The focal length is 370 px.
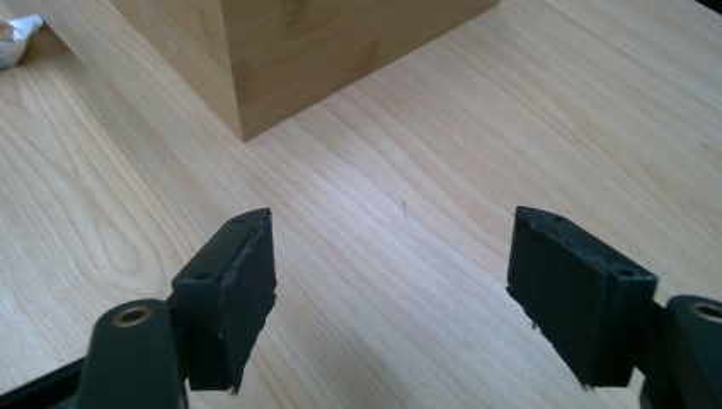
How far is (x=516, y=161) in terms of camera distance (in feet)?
0.667

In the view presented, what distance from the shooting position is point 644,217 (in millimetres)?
198

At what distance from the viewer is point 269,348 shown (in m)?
0.137

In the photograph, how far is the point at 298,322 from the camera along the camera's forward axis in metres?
0.143

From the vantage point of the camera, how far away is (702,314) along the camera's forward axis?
0.061 meters

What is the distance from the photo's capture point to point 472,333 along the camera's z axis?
15.2cm

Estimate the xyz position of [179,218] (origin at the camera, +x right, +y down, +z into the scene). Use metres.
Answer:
(-0.076, 0.006, 0.156)

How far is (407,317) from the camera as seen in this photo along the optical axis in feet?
0.495

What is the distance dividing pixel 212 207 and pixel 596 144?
0.218 metres

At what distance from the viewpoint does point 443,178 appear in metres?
0.189

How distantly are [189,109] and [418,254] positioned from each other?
0.132 m

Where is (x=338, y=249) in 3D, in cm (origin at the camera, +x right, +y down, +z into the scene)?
(-1.0, 2.0, 16.1)

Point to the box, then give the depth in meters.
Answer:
[281, 51], 0.155 meters

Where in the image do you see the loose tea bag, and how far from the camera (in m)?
(17, 33), 0.164 m

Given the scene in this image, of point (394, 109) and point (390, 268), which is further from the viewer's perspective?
point (394, 109)

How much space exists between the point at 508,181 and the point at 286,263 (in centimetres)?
12.2

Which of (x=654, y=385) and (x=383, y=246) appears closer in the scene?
(x=654, y=385)

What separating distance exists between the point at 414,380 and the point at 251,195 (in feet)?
0.338

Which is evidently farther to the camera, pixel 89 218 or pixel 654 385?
pixel 89 218
